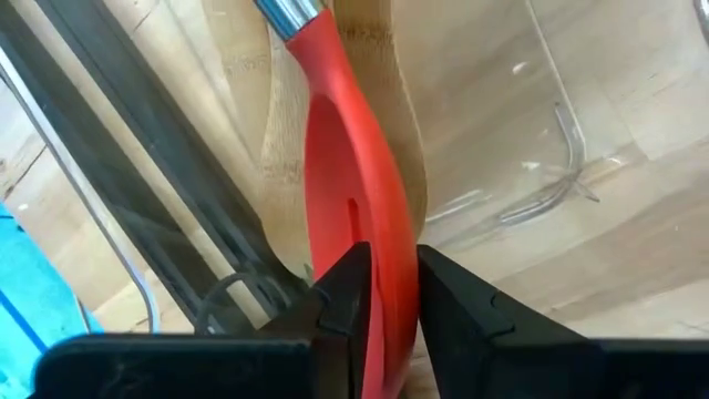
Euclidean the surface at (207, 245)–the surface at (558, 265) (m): 0.192
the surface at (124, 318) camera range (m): 0.266
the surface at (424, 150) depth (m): 0.171
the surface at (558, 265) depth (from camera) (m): 0.169
